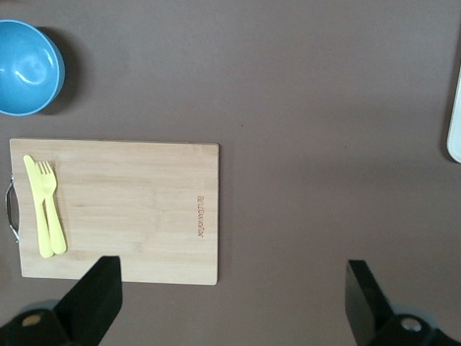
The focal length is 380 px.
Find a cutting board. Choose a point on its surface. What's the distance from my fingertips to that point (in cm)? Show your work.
Where the fingertips would meet: at (234, 280), depth ≈ 16.4 cm
Cutting board: at (138, 201), depth ≈ 61.2 cm
Ahead = object depth - fingertip depth = 61.2 - 16.4 = 44.8 cm
Right of the fingertips ≈ -18.2 cm
Down from the fingertips ≈ 4.2 cm
Straight-line distance = sqrt(ahead^2 + right^2 + down^2) = sqrt(44.8^2 + (-18.2)^2 + 4.2^2) = 48.5 cm
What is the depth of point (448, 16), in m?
0.57
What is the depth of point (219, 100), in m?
0.59
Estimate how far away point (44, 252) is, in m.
0.62
